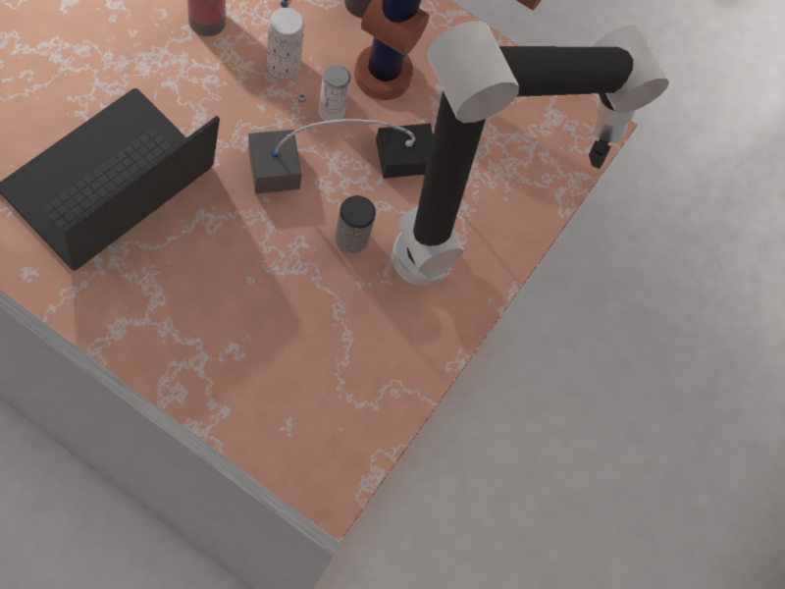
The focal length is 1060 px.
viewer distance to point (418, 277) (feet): 7
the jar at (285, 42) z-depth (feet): 7
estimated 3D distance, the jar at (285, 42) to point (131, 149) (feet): 1
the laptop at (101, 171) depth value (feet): 7
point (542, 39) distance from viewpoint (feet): 10
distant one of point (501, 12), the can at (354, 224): point (501, 12)
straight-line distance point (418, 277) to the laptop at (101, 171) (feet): 2
